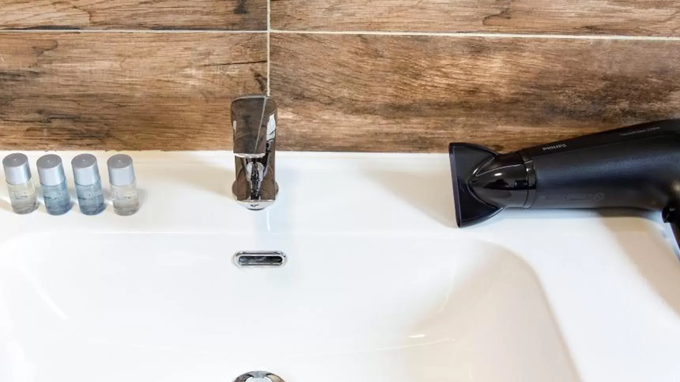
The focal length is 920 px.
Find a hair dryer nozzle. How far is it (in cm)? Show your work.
Position in the image: (461, 182)
Edges: (464, 142), (471, 222)
Size in pixels = √((471 - 464)² + (222 - 142)²) = 80 px
Physical size ≈ 6.8 cm
Depth = focal length × physical size / size in pixels = 920 × 6.8 / 80 = 78.2 cm
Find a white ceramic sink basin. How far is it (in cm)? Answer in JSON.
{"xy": [214, 323], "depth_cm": 78.7}
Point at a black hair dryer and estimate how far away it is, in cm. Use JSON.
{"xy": [629, 183], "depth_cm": 74.5}
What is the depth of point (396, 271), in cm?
78.0
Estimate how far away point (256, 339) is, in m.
0.78
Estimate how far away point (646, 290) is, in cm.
71.1
